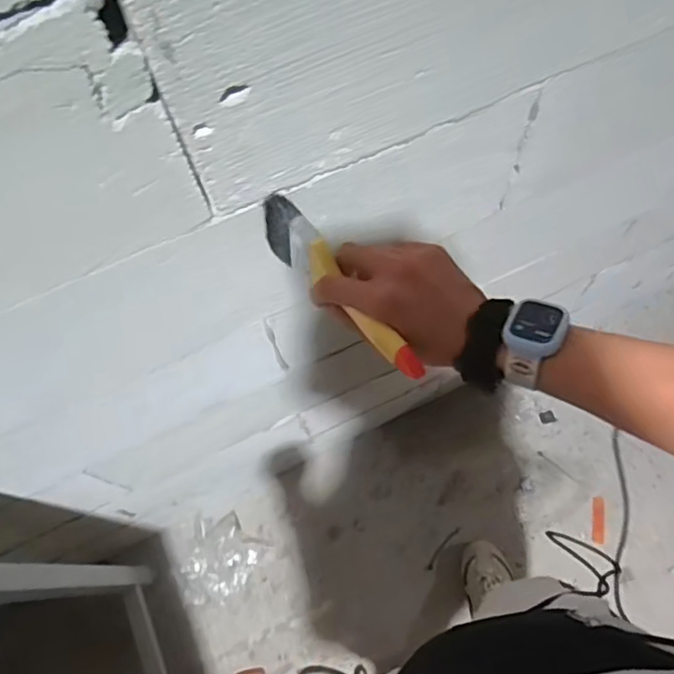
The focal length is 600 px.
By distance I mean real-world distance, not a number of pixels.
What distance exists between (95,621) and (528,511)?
101.3 centimetres

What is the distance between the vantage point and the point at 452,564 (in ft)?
4.248

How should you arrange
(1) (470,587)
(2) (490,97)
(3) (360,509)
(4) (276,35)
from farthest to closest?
(3) (360,509), (1) (470,587), (2) (490,97), (4) (276,35)

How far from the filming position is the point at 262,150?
1.406ft

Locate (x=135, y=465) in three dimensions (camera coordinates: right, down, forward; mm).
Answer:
(-313, 199, 932)

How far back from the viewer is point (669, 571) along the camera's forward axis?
4.166ft

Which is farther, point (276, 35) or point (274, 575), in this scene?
point (274, 575)

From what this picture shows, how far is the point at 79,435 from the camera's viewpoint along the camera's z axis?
2.513 feet

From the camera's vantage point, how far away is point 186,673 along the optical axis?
1.277m

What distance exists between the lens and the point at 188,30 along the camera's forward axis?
319 mm

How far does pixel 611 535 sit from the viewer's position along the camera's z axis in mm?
1301

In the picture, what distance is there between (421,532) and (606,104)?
3.040ft

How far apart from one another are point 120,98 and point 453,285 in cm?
24.5

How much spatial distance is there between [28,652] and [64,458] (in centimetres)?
74.3

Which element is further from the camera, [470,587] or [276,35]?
[470,587]

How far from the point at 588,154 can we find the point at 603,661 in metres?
0.878

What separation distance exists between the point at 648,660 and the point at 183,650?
3.695 ft

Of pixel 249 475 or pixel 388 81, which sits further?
pixel 249 475

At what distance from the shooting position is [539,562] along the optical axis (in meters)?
1.304

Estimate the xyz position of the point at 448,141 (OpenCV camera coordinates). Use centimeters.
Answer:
(9.7, -17.1, 51.9)

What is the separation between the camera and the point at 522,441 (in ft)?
4.476

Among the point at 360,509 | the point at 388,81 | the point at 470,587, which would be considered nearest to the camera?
the point at 388,81

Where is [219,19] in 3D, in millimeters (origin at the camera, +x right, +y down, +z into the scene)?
(-64, -172, 321)
